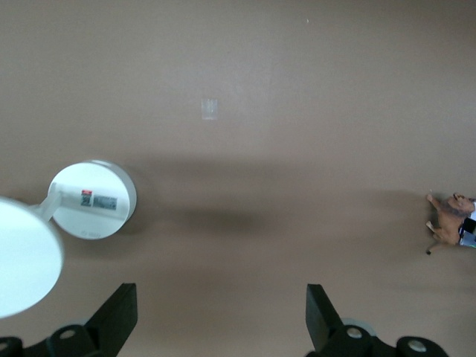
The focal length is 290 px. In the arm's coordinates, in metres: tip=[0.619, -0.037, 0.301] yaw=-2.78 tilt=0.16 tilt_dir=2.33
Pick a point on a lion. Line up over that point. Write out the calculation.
Lion: at (454, 210)
Where the gripper would land: (221, 175)
Error right in the image ~ 0.362 m
Error up in the image ~ -0.056 m
Image right, in the arm's axes = (cos(yaw), sin(yaw)) = (cos(-2.78), sin(-2.78)) = (-0.935, -0.354)
Image up, in the arm's axes = (-sin(yaw), cos(yaw)) = (0.354, -0.935)
Move = error right * image right + error up * image up = 0.362 * (-0.935, -0.354) + (-0.056) * (0.354, -0.935) = (-0.358, -0.076) m
New position = tip + move = (0.619, -0.037) + (-0.358, -0.076) = (0.261, -0.113) m
Length of the move = sqrt((-0.358)**2 + (-0.076)**2) = 0.366 m
Already lined up (within 0.02 m)? 0.366 >= 0.02, so no
